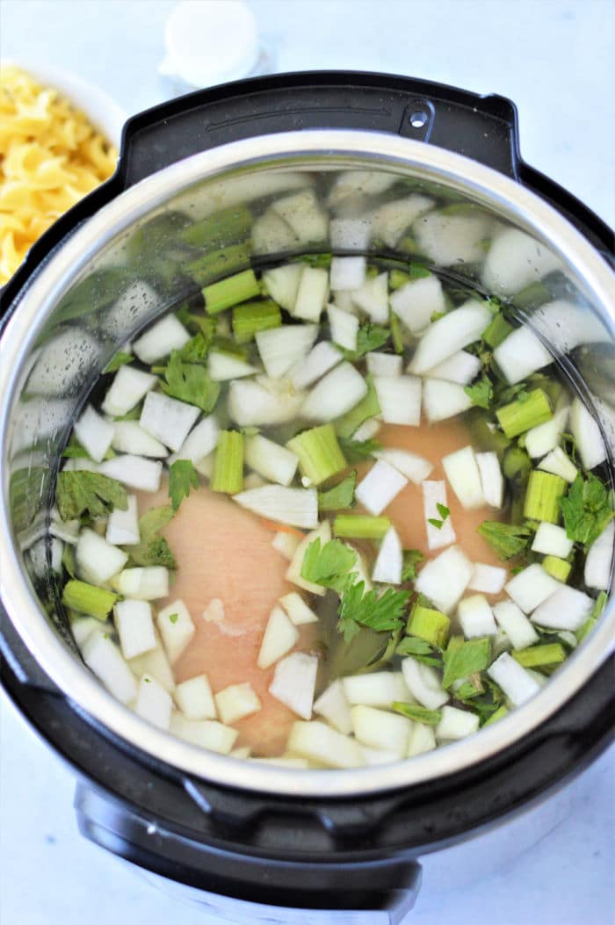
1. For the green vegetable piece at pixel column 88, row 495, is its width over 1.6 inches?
no
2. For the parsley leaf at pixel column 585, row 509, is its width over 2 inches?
no
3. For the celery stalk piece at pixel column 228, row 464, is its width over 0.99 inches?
no
